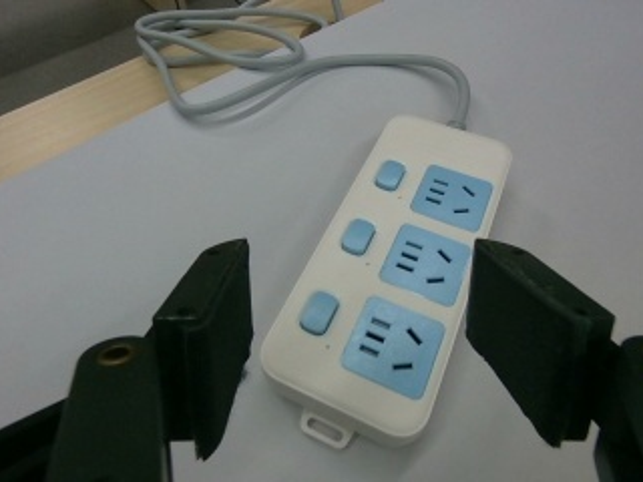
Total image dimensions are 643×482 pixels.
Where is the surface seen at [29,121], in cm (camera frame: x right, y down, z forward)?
(-21.9, -9.0, 32.7)

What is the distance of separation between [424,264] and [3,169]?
28.8cm

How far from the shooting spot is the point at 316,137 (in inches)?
11.27

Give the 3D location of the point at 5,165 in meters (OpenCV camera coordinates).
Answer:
(-0.218, -0.052, 0.299)

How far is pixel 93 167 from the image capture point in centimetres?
27.5

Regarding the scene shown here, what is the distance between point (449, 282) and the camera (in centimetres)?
19.2

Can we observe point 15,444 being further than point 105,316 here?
No

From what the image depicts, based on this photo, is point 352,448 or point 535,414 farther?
point 352,448

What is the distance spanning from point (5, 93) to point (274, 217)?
5.647 feet

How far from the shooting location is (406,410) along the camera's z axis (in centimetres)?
16.4

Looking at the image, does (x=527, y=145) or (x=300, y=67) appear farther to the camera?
(x=300, y=67)

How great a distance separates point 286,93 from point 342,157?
75mm

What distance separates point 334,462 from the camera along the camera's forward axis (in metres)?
0.180

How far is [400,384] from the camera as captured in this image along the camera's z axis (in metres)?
0.169

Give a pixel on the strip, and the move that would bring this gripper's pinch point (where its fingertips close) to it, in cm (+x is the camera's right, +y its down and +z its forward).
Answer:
(402, 292), offset (2.5, 1.5, 7.6)

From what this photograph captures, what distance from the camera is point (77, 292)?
22.6 centimetres

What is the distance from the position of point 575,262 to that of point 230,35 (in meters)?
0.322

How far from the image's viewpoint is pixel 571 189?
0.257 metres
